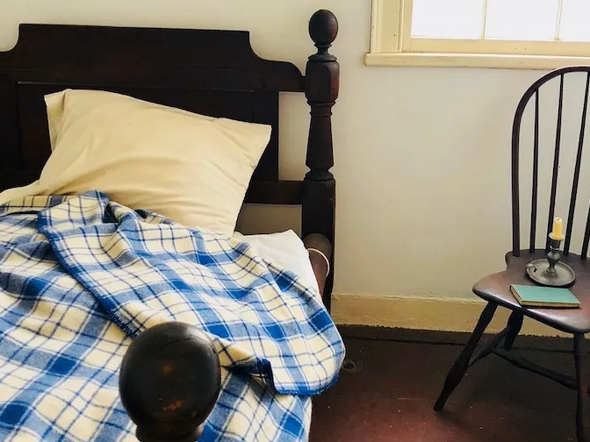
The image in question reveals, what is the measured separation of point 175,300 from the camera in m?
1.47

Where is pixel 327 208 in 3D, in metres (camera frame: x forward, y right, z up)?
(2.21, 0.10, 0.04)

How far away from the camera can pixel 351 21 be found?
2192mm

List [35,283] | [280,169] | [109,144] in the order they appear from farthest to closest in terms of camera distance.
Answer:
[280,169] > [109,144] > [35,283]

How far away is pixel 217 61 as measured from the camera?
85.2 inches

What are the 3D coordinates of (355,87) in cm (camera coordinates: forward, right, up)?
(225, 18, 41)

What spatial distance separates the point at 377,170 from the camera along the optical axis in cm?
232

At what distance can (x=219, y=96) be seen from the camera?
2.19 metres

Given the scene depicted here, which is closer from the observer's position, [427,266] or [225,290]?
[225,290]

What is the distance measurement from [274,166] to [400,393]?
2.53 feet

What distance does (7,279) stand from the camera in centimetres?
152

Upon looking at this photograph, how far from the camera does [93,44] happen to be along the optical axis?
7.17 ft

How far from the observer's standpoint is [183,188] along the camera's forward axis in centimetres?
194

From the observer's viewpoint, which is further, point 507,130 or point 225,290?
point 507,130

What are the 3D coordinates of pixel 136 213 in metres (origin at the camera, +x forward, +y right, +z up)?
(1.89, -0.40, 0.02)

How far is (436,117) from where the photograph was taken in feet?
7.38

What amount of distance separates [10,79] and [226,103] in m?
0.64

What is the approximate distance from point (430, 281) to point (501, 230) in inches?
11.2

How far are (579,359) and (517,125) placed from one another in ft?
2.17

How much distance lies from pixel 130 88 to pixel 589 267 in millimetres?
1411

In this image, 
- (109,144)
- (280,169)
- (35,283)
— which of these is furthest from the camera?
(280,169)

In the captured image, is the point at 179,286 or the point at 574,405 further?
the point at 574,405

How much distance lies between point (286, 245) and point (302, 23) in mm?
696
